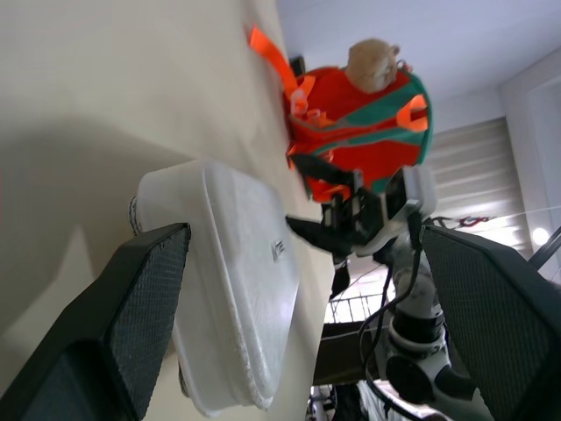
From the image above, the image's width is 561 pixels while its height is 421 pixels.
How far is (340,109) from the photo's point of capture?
545 millimetres

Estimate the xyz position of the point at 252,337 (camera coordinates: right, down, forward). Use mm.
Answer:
(-8, 41, 112)

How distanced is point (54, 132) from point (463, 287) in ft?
0.396

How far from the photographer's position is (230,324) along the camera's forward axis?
0.355 feet

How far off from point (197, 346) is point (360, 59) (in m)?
0.505

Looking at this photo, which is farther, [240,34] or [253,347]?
[240,34]

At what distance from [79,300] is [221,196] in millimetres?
60

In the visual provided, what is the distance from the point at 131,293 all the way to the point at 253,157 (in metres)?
0.284

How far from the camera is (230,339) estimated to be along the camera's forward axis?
0.108 m

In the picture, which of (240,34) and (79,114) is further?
(240,34)

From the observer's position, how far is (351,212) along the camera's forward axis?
0.328 metres

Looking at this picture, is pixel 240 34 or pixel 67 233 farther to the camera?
pixel 240 34

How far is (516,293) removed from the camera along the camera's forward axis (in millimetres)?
63

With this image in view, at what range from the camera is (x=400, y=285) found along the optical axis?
0.361m

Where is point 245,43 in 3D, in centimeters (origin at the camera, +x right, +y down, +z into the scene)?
(-3.6, -19.5, 39.7)

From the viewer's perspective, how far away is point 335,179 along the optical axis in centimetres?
35.7

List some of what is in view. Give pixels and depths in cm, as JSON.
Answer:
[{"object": "box", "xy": [237, 289], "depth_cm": 11.2}]

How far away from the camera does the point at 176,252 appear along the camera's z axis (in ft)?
0.294
